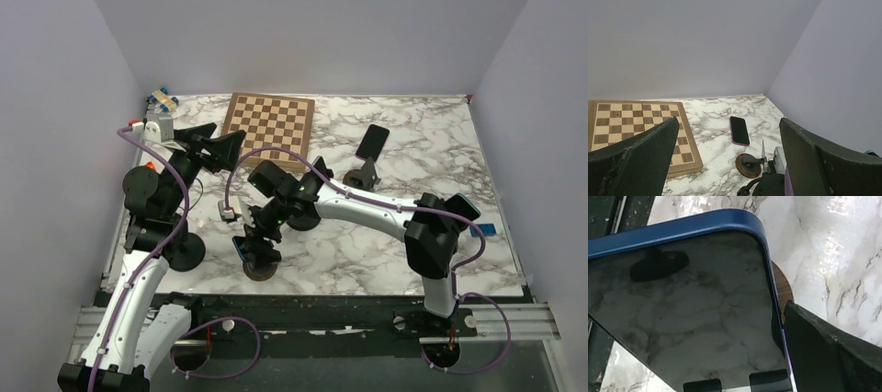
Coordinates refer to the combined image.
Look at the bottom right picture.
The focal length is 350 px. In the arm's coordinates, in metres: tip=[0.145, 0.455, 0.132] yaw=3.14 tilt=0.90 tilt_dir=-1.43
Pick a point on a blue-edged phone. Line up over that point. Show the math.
Blue-edged phone: at (678, 306)
Where the gripper would land: (683, 313)
Error right in the image ≈ 0.003 m
Error up in the image ≈ 0.004 m
Image right, in the arm's axes = (cos(yaw), sin(yaw)) = (cos(3.14), sin(3.14)) = (-1.000, 0.002)
Image up, in the arm's axes = (-sin(yaw), cos(yaw)) = (-0.002, -1.000)
Move = error right × image right + error up × image up = 0.003 × (-1.000, 0.002) + 0.004 × (-0.002, -1.000) = (-0.003, -0.004) m
Target = tip + move = (0.145, 0.455) + (-0.003, -0.004) = (0.142, 0.451) m
Length of the move = √((-0.003)² + (-0.004)²) = 0.005 m
Lined up already (within 0.02 m)? 0.005 < 0.02, so yes
